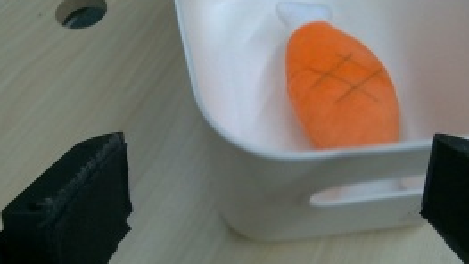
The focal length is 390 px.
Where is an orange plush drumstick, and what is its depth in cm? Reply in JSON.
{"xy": [341, 88], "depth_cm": 28.9}
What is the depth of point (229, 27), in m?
0.357
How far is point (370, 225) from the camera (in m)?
0.247
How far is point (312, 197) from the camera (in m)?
0.175
